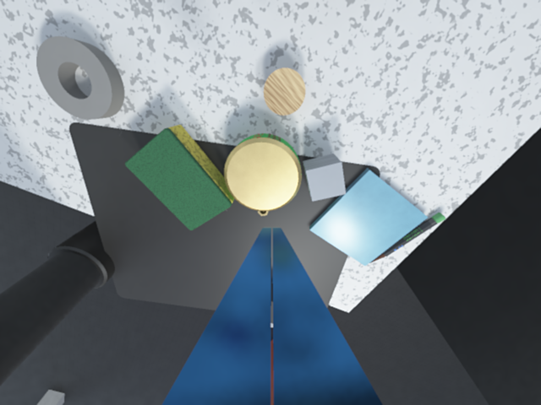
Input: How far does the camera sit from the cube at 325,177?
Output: 218 millimetres
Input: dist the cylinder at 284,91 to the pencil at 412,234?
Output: 245 millimetres
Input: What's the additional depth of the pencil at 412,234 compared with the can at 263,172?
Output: 57 millimetres
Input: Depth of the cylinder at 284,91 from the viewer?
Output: 199 millimetres
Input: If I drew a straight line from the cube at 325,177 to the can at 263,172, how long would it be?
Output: 65 millimetres
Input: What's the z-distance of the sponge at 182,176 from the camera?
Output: 228 millimetres
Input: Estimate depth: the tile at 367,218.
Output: 271 millimetres
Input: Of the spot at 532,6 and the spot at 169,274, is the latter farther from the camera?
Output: Yes
